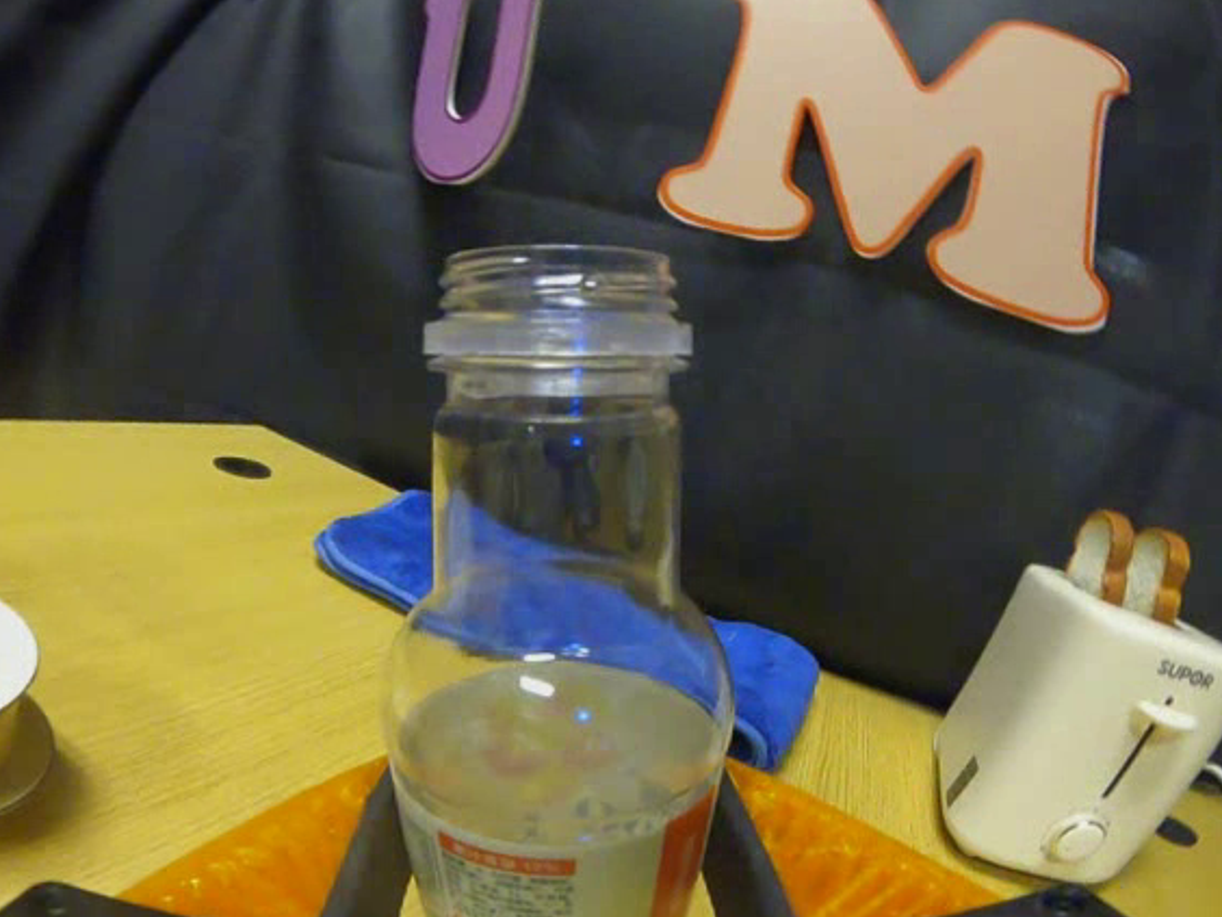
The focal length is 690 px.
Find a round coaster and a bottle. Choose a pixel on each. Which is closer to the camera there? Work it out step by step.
Round coaster: at (20, 777), depth ≈ 14.9 cm
Bottle: at (560, 675), depth ≈ 9.3 cm
Comparison: 9.3 < 14.9
Closer: bottle
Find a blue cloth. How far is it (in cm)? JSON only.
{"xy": [378, 545], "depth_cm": 48.0}
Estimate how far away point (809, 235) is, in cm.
48.6
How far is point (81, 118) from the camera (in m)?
0.63
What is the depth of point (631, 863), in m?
0.09
